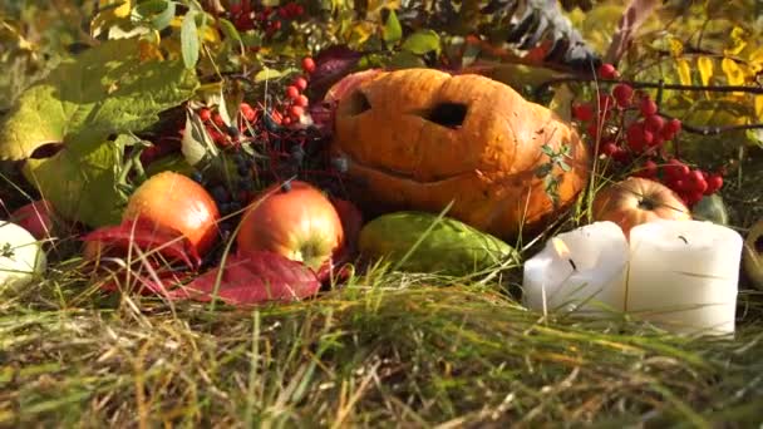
What's the camera's distance to the carved jack-o-lantern pumpkin at pixel column 454, row 149 (cm)? Number only.
Answer:
99.4
If you measured straight from the red apple at pixel column 293, row 225 to the white pillar candle at pixel column 684, row 275 with a ruler, what would you get (cm)? Number only.
Answer:
28.0
What depth would a depth sensor at the camera report for the white pillar candle at pixel column 684, row 275 (cm)? Number only.
Answer:
88.7
